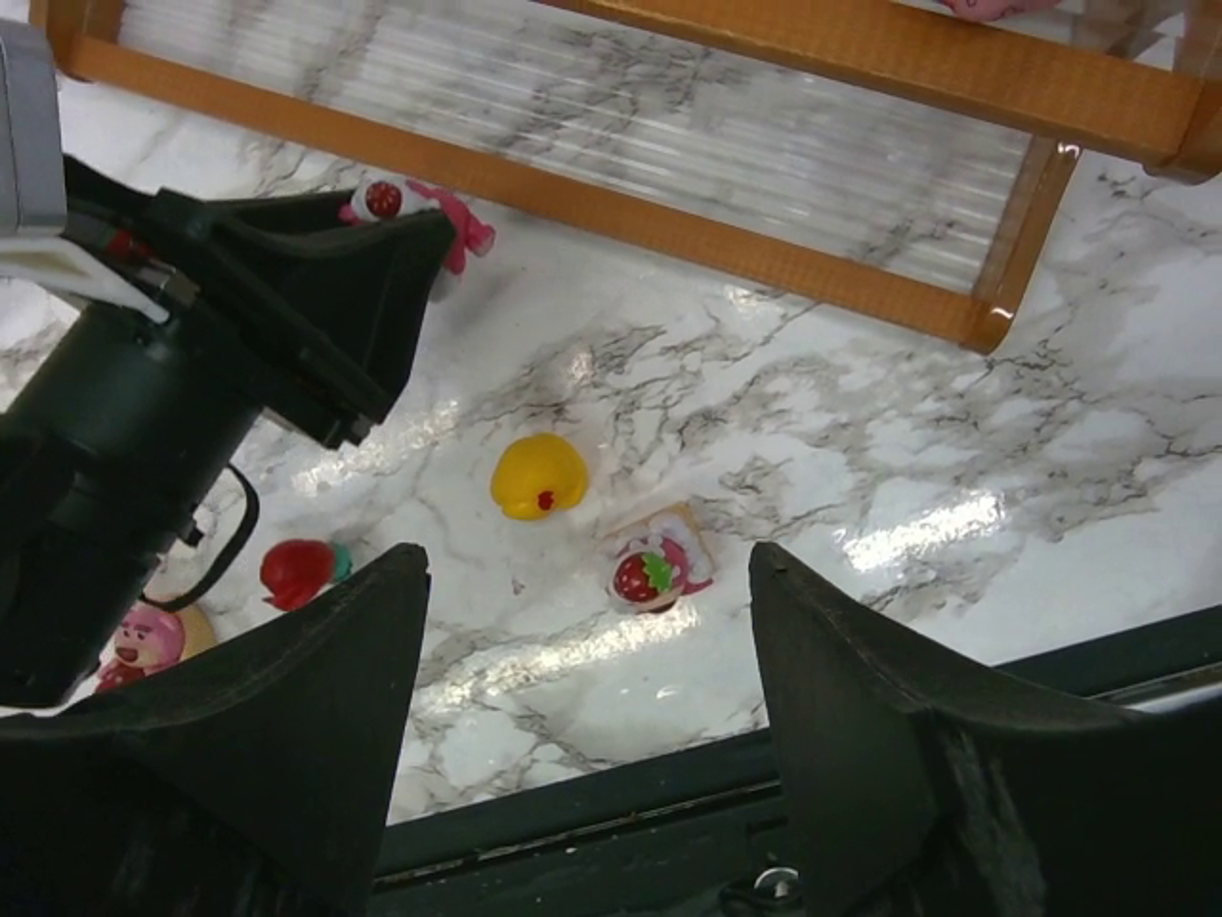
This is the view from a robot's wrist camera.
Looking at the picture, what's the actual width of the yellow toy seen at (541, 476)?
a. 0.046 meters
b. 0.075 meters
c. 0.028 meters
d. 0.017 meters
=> a
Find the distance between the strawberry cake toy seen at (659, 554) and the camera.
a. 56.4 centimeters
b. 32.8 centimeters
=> b
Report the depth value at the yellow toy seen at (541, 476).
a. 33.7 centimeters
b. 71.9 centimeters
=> a
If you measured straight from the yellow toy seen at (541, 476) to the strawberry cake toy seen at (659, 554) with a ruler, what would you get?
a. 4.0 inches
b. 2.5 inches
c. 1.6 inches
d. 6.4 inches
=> b
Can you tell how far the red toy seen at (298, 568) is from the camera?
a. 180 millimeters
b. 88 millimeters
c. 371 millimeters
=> c
